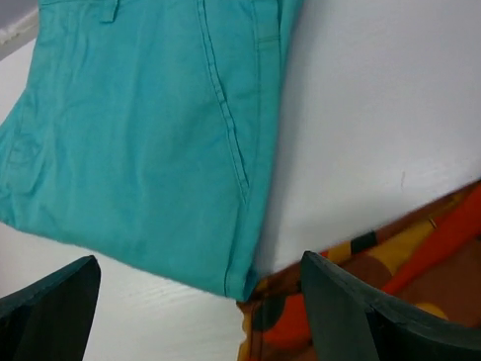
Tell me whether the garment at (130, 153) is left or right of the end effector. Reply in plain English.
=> With respect to the fingers, the garment at (130, 153) is located on the left.
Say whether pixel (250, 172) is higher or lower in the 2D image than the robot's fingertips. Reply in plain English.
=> In the 2D image, pixel (250, 172) appears higher than the robot's fingertips.
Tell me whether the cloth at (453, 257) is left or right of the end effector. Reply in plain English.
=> With respect to the fingers, the cloth at (453, 257) is located on the right.
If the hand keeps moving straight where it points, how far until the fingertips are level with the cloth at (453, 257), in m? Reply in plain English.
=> Along the gripper's pointing direction, the cloth at (453, 257) lies ahead of the fingertips by 0.037 metres.
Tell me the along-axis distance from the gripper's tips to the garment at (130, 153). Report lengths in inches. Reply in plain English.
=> Counting only the direction the gripper points, the garment at (130, 153) is ahead of the jaw tips by 5.6 inches.
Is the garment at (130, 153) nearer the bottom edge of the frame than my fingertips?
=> No.
